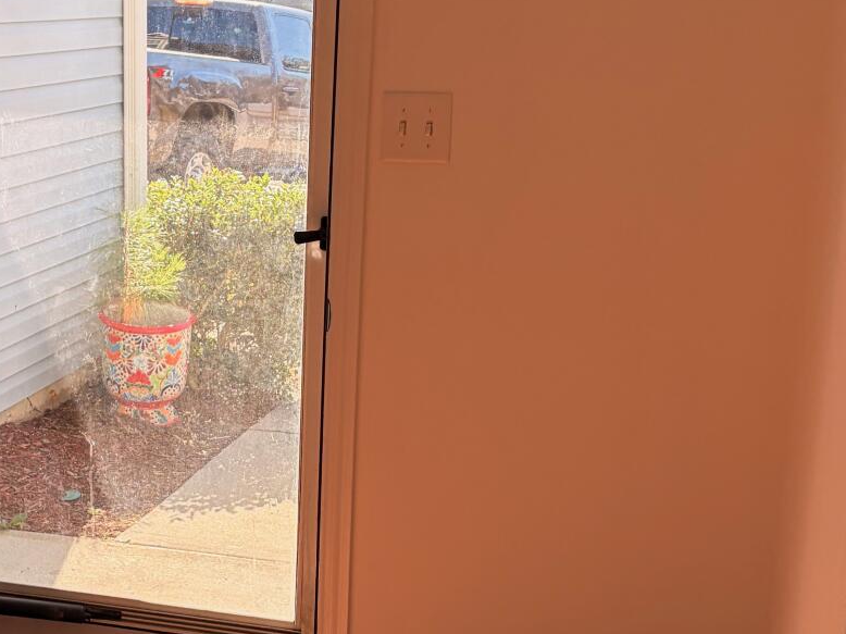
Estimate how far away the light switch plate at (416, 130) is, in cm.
284.2
